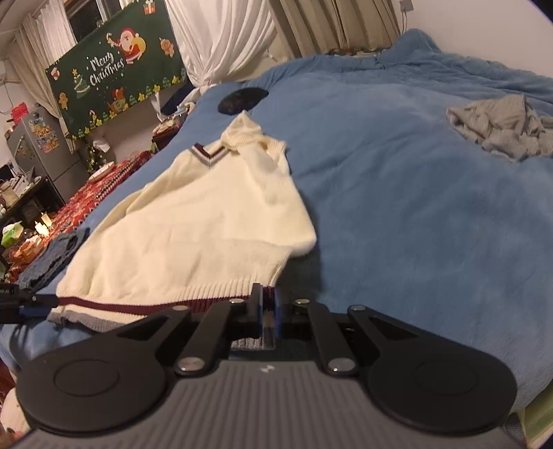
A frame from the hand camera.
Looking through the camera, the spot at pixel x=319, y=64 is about 125 centimetres away.
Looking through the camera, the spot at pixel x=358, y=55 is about 135 centimetres away.
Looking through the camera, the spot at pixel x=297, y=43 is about 145 centimetres away.
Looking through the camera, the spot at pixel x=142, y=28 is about 144 centimetres away.
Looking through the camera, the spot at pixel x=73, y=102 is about 183 centimetres away.
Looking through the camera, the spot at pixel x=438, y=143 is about 20 centimetres away.
